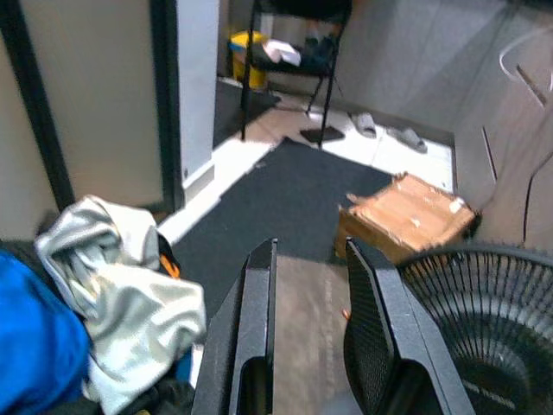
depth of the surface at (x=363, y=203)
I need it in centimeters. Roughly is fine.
105

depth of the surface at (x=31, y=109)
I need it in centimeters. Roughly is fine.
74

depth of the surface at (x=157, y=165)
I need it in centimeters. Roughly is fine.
103

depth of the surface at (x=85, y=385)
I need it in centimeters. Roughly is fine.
26

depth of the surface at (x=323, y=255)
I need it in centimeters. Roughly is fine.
110

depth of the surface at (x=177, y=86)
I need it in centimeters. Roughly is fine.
93

